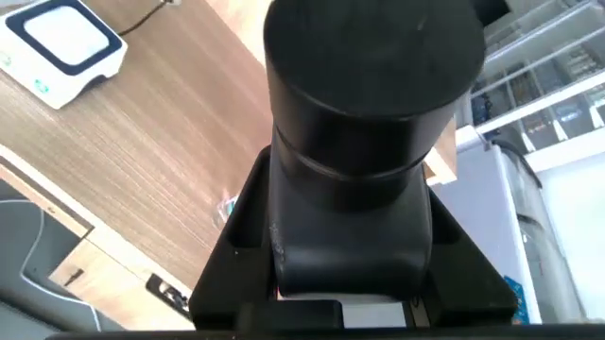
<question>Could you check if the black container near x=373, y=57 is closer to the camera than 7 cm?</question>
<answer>yes</answer>
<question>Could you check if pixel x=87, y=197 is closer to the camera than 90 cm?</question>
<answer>yes</answer>
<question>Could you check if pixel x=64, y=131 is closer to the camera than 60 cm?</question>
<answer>yes</answer>
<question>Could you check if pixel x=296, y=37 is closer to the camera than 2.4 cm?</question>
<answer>no</answer>
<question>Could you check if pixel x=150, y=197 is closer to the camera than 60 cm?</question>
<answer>yes</answer>
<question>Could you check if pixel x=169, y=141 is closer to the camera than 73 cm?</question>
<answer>yes</answer>
